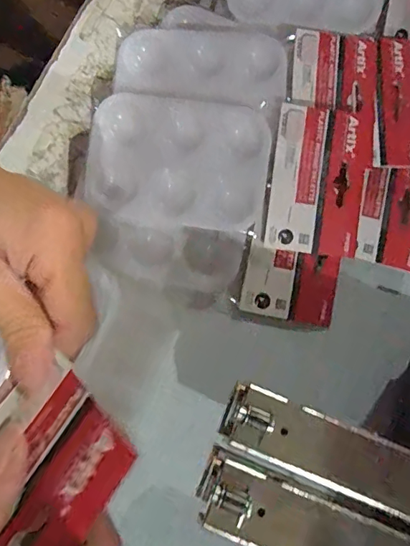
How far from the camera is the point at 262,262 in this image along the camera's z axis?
1.067 feet

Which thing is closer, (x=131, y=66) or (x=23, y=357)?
(x=23, y=357)

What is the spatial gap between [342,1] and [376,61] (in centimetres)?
6.6

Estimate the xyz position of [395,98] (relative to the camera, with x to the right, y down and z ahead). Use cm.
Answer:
(14.6, -13.4, 33.7)

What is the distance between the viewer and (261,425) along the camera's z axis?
0.20 meters

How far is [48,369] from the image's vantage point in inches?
7.71

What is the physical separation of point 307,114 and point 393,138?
81 mm

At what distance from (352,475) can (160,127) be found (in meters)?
0.23

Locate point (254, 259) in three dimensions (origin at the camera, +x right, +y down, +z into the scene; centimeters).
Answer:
(3.5, -1.1, 32.5)

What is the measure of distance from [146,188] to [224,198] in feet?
0.18

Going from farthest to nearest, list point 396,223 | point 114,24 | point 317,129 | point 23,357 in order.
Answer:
point 114,24 → point 396,223 → point 317,129 → point 23,357

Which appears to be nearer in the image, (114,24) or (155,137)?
(155,137)

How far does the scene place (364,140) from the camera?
0.32 m

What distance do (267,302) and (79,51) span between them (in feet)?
0.86

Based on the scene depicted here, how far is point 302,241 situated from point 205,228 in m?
0.07

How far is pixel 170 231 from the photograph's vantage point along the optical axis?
0.33m

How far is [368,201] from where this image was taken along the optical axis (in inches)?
13.26

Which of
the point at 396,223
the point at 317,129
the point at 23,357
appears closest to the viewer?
the point at 23,357

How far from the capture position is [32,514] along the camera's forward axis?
17.2cm

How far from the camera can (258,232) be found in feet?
1.06

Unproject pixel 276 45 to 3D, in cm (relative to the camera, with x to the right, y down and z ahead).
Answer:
(5.3, -17.0, 32.6)

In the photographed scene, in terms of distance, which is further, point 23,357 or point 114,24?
point 114,24

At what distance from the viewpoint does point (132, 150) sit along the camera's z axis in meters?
0.32
